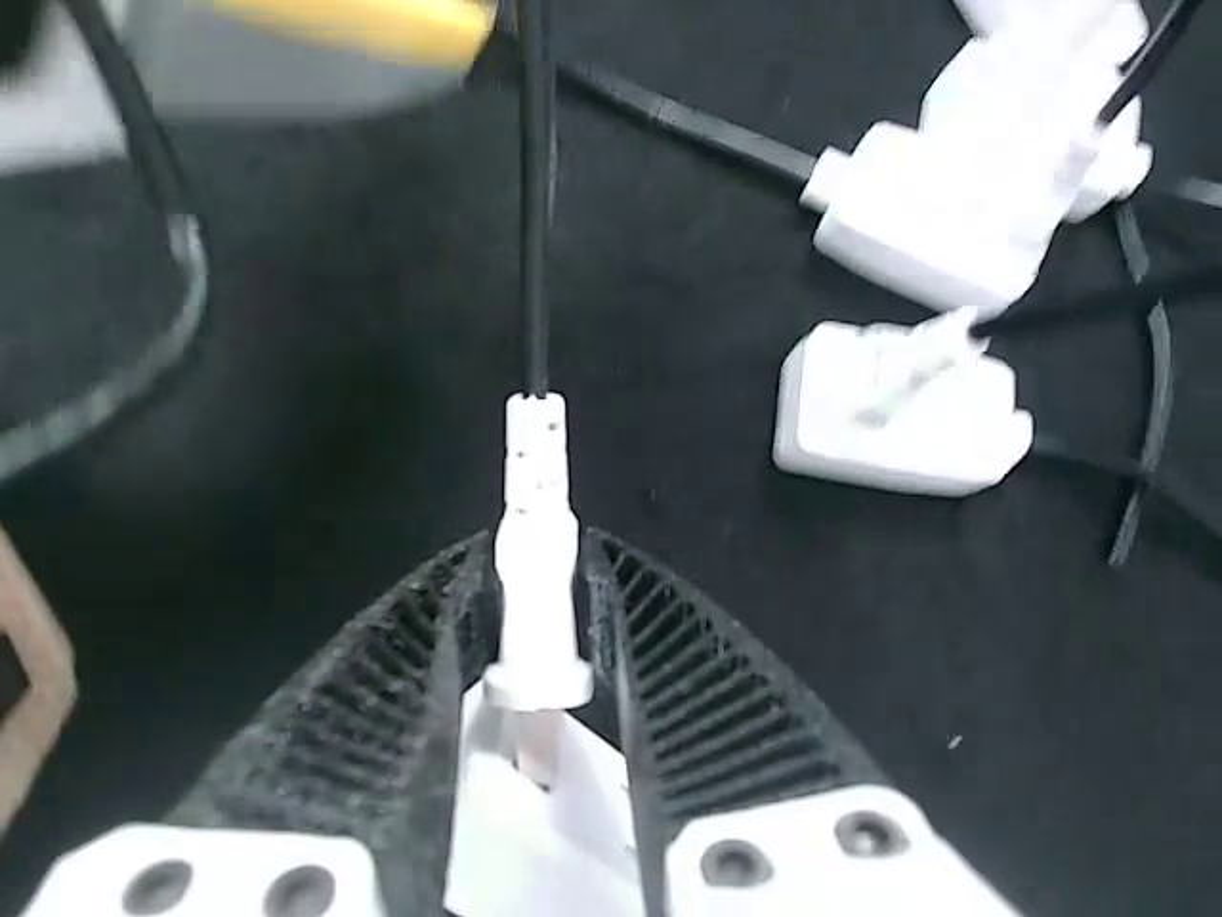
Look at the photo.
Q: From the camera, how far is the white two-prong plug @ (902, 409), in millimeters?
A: 180
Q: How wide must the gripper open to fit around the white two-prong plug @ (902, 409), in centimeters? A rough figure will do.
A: 5
